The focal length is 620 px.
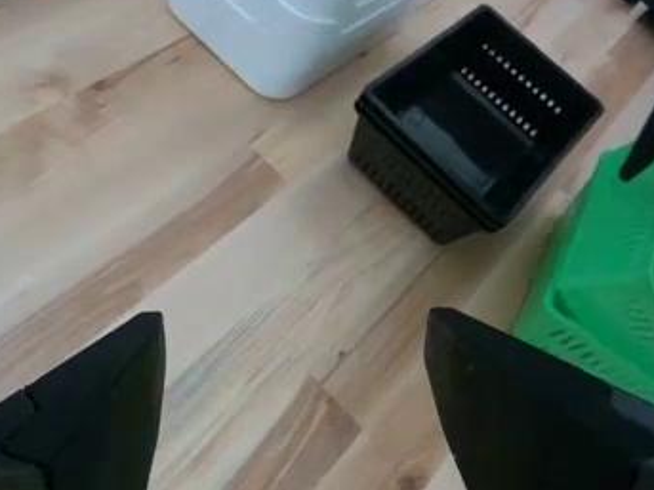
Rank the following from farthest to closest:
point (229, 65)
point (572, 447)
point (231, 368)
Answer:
point (229, 65) → point (231, 368) → point (572, 447)

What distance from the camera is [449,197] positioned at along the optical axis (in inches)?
14.89

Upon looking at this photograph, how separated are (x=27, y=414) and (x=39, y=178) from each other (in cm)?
30.6

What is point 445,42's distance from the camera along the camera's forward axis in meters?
0.439

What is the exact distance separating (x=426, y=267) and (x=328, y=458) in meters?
0.143

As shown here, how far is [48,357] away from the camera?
0.293 m

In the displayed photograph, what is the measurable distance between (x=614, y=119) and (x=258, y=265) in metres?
0.380

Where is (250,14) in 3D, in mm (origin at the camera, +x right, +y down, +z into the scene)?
(-48, -145, 381)

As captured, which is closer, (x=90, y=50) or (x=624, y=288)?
(x=624, y=288)

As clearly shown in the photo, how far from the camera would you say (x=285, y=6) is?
1.181ft

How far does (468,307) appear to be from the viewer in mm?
413

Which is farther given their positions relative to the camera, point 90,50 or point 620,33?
point 620,33

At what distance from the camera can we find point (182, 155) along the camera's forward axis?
1.246 feet

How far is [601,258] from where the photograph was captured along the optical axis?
35.5cm

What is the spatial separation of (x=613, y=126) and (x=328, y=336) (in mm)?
356

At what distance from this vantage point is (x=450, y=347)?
9.8 centimetres

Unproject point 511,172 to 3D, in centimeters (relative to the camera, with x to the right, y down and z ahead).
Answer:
(13.3, -5.3, 47.6)

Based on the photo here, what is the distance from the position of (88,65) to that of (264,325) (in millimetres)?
204

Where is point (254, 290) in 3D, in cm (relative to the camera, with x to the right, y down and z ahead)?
(-4.3, 2.7, 35.7)

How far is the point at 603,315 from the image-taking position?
1.166ft

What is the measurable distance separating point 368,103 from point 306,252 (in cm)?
9.7

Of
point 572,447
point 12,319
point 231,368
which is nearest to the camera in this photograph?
point 572,447

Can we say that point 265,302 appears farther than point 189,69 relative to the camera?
No
